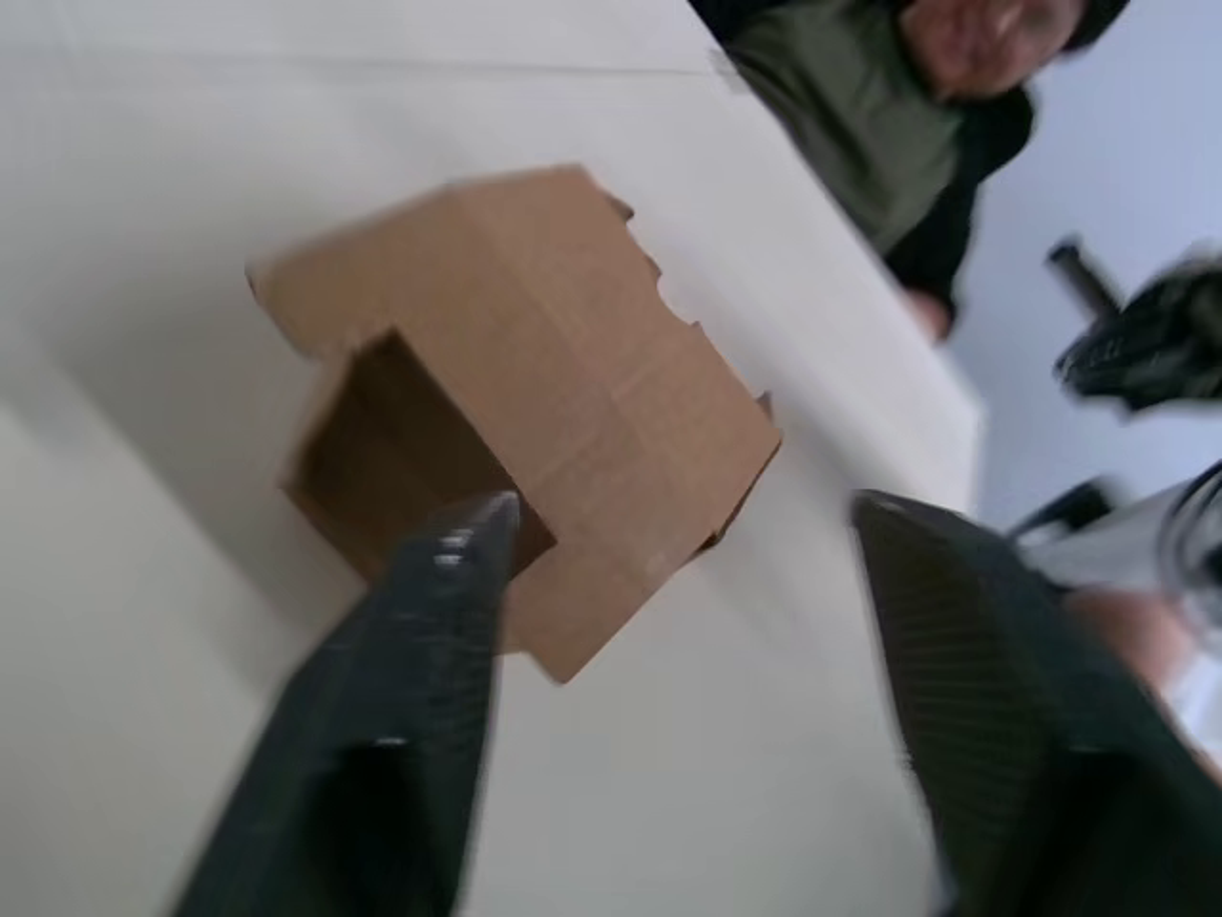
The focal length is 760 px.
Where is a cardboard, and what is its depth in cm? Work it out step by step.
Position in the image: (503, 344)
Endpoints: (372, 220), (633, 611)
Span in the image = sqrt((633 - 372)**2 + (611 - 220)**2) = 470 px
Physical span ~ 9.9 cm
Distance from the camera = focal length * physical span / span in the image = 760 * 9.9 / 470 = 16.0 cm
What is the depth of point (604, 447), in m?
0.17
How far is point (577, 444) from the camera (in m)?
0.17
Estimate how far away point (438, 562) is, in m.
0.07
